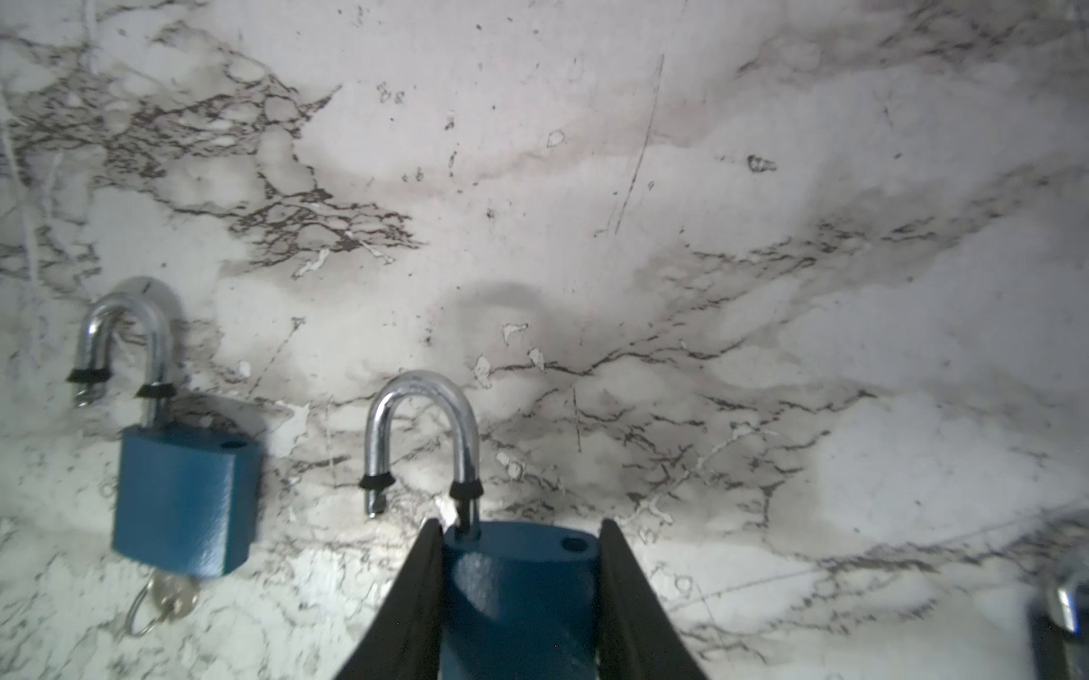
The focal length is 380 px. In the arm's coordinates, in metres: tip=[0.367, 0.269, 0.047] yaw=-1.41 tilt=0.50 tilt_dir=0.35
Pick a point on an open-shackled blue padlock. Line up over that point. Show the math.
Open-shackled blue padlock: at (519, 595)
Spot straight below the gripper: (524, 543)
Gap right in the picture ≈ 0.001 m
Gap up in the picture ≈ -0.002 m
Picture right, in the arm's axes = (cos(yaw), sin(yaw)) = (cos(-1.41), sin(-1.41)) = (0.160, -0.987)
Picture up, in the arm's axes = (-sin(yaw), cos(yaw)) = (0.987, 0.160)
Move = gap right × picture right + gap up × picture up = 0.001 × (0.160, -0.987) + (-0.002) × (0.987, 0.160) = (-0.002, -0.001) m
New position = tip + move = (0.367, 0.269) + (-0.002, -0.001) = (0.365, 0.268) m
Length of the move = √((-0.002)² + (-0.001)²) = 0.002 m
Lined up before the move (within 0.02 m)? 0.002 < 0.02, so yes
